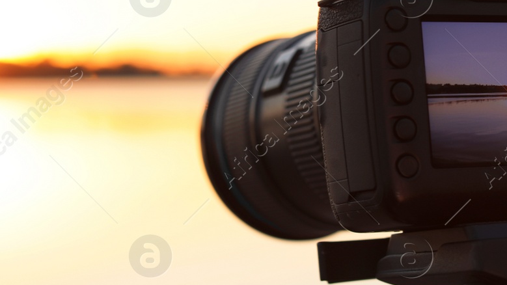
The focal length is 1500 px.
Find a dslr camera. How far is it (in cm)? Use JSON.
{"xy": [472, 81], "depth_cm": 46.2}
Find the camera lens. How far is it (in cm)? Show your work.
Position in the image: (269, 140)
Endpoints: (260, 44), (279, 235)
Apparent span = √((279 − 260)² + (235 − 44)²) = 192 px
Real span ≈ 7.7 cm
Distance = focal length × real span ÷ apparent span = 1500 × 7.7 ÷ 192 = 60.2 cm
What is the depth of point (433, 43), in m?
0.46
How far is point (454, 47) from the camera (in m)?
0.46
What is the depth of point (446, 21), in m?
0.46
